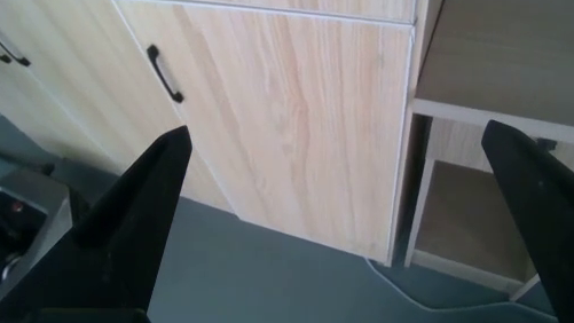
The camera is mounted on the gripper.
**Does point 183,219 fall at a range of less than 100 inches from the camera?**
Yes.

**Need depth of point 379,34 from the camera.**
About 42.1 centimeters.

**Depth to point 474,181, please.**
About 99.6 centimeters.

